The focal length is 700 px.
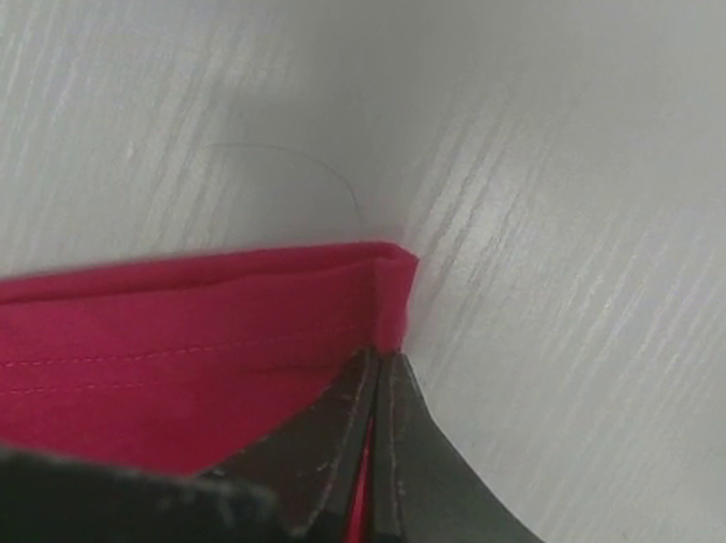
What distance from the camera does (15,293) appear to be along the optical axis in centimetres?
13.5

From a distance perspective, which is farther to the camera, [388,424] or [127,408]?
[127,408]

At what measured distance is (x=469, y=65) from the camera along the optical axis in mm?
132

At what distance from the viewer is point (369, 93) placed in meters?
0.13

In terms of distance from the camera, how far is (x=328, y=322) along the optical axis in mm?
141

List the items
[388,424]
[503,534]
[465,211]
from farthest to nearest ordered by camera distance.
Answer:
1. [465,211]
2. [388,424]
3. [503,534]

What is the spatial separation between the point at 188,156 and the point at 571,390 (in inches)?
3.89

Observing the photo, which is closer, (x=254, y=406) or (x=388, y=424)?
(x=388, y=424)

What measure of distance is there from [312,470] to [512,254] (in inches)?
3.16

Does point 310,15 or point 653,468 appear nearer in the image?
point 310,15

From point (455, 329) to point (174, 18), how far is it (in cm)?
8.4

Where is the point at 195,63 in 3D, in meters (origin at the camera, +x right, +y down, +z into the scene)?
(-0.031, -0.038, 0.126)

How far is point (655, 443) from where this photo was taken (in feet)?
0.56

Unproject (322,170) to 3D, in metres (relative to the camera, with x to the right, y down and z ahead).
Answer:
(-0.008, -0.020, 0.136)

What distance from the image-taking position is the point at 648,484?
173 millimetres

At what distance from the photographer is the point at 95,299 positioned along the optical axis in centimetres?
13.6

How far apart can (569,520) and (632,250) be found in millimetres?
70

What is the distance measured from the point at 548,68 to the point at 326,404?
77 millimetres

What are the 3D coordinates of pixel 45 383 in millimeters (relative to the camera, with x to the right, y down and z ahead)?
(-64, 23, 139)

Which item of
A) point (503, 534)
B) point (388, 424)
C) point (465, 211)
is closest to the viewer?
point (503, 534)

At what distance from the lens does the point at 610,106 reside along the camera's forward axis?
0.456ft

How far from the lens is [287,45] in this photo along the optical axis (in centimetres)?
12.7

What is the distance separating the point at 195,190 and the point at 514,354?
0.08 metres
